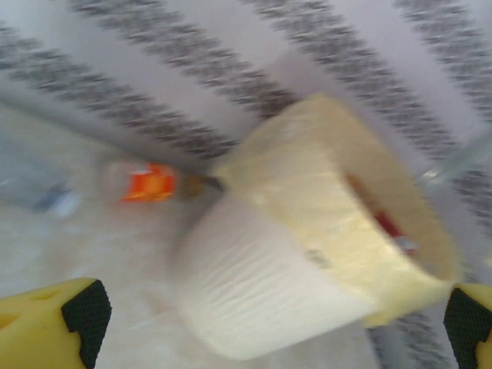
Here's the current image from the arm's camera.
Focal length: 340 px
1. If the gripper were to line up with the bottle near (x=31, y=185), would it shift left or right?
left
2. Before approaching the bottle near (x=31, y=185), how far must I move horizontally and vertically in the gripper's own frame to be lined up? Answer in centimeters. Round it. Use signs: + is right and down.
(-30, 12)
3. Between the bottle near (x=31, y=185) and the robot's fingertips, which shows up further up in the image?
the bottle near (x=31, y=185)
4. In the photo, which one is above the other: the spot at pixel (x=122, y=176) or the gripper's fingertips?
the spot at pixel (x=122, y=176)
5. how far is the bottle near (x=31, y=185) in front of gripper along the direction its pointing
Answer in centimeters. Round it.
30
